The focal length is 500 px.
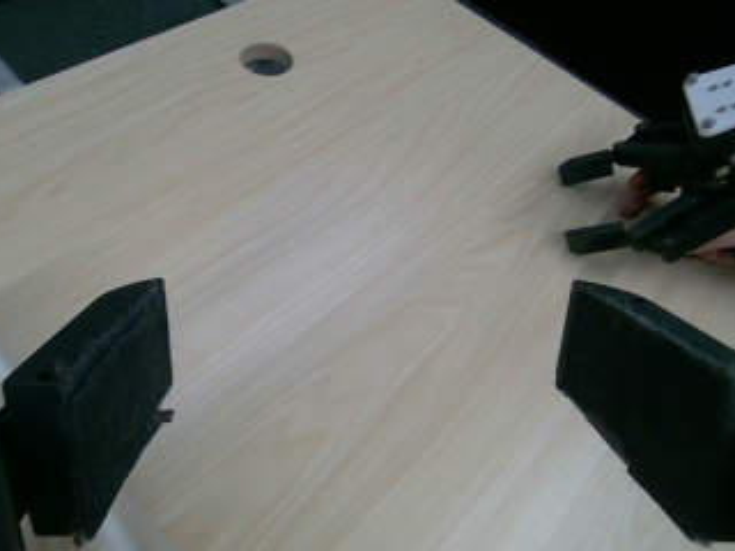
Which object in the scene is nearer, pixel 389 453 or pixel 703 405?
pixel 703 405

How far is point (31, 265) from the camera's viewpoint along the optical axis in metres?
0.31

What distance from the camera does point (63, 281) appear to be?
30.5 cm

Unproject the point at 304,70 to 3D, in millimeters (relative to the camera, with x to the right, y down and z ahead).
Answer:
(-60, -193, 463)

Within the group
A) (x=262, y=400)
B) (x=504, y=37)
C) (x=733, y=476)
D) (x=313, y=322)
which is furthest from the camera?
(x=504, y=37)

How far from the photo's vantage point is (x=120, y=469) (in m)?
0.07

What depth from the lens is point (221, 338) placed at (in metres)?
0.31

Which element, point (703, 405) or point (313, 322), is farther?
point (313, 322)

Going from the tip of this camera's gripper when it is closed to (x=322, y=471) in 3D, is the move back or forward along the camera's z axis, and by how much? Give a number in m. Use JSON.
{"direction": "forward", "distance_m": 0.171}

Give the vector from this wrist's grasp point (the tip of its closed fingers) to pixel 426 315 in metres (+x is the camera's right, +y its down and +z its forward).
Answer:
(0.041, 0.021, 0.240)

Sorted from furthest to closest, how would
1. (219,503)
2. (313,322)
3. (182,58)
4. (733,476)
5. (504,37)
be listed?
(504,37)
(182,58)
(313,322)
(219,503)
(733,476)

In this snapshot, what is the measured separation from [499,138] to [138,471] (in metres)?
0.40

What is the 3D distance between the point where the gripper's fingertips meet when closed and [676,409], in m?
0.06

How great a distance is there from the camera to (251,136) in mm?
405

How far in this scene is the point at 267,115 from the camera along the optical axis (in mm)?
422

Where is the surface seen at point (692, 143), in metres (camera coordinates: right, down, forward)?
(0.225, -0.092, 0.368)

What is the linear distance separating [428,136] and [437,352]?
20.7 centimetres

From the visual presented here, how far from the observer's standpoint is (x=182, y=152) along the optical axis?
15.01 inches

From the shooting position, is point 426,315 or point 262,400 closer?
point 262,400

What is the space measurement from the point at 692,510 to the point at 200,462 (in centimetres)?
25.4

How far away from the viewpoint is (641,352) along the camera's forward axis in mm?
80

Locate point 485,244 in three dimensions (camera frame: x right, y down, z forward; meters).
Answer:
(0.091, -0.024, 0.401)

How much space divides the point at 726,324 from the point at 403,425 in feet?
0.91

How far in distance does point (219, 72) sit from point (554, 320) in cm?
35.0

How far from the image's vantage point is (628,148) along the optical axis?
0.42 metres

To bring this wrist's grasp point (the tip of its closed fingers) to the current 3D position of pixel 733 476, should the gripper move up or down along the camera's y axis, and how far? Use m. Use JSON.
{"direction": "down", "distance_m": 0.018}
